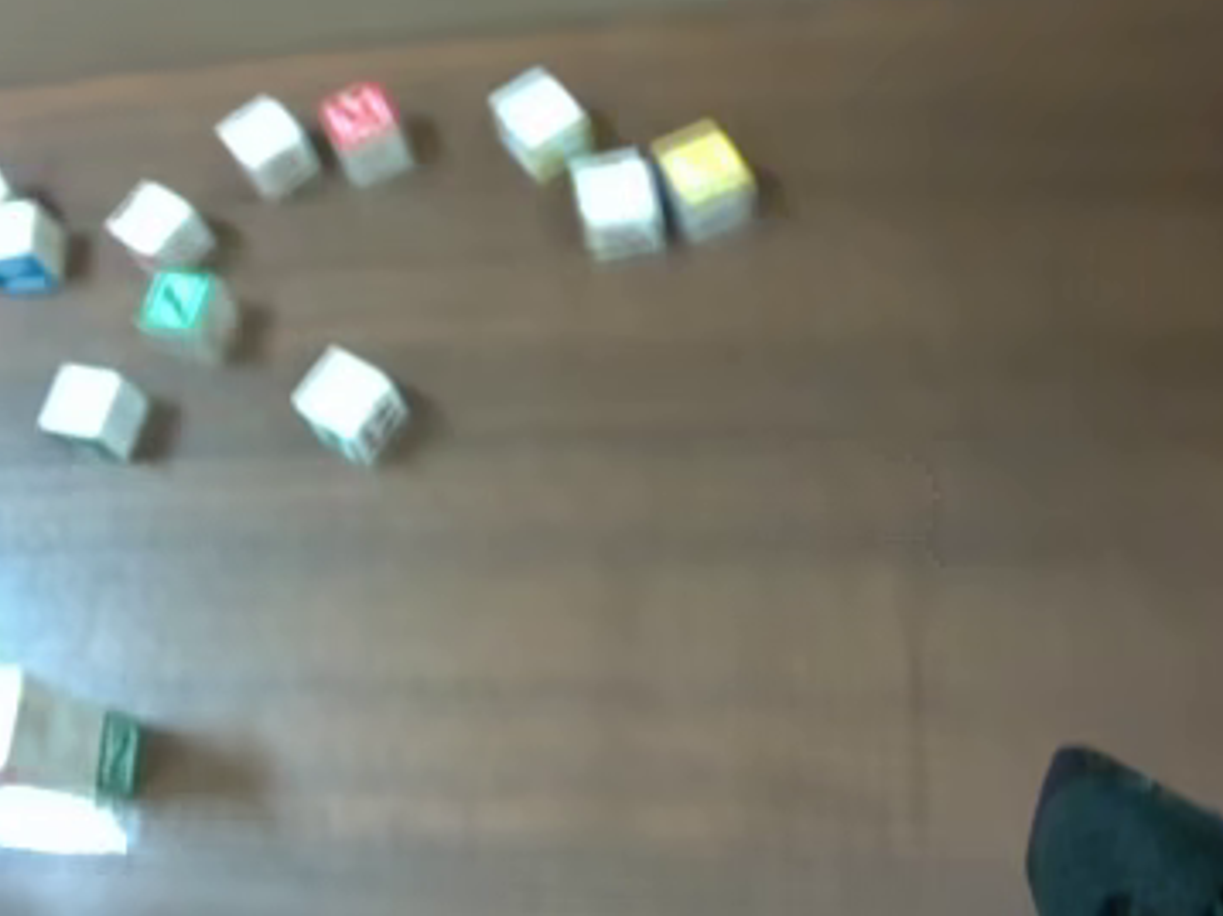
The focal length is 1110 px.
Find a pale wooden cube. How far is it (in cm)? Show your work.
Location: (261, 135)
Endpoints: (243, 106), (300, 187)
Size in pixels = √((300 − 243)² + (187 − 106)²) = 99 px
Physical size ≈ 4.7 cm
Distance from the camera = focal length × physical size / size in pixels = 1110 × 4.7 / 99 = 52.7 cm
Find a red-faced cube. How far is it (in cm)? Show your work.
Location: (360, 121)
Endpoints: (345, 89), (388, 175)
Size in pixels = √((388 − 345)² + (175 − 89)²) = 96 px
Physical size ≈ 4.5 cm
Distance from the camera = focal length × physical size / size in pixels = 1110 × 4.5 / 96 = 52.0 cm
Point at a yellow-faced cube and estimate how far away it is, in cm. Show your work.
Location: (695, 155)
Endpoints: (686, 127), (726, 229)
Size in pixels = √((726 − 686)² + (229 − 127)²) = 110 px
Physical size ≈ 4.8 cm
Distance from the camera = focal length × physical size / size in pixels = 1110 × 4.8 / 110 = 48.4 cm
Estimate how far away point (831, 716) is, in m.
0.398
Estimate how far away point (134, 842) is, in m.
0.418
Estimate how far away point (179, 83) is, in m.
0.596
